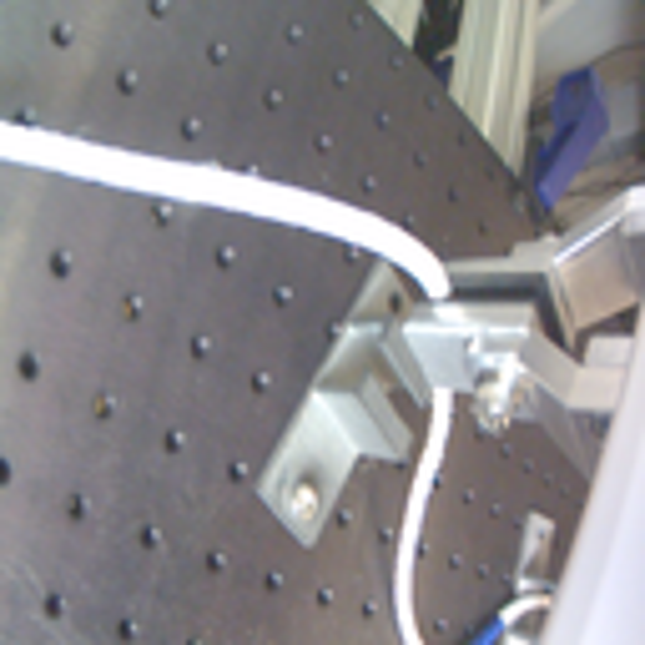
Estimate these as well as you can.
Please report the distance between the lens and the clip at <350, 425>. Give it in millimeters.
192 millimeters.
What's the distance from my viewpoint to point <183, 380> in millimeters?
167 millimeters.
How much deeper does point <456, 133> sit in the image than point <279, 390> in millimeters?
62 millimeters.
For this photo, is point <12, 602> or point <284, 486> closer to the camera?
Point <12, 602>.
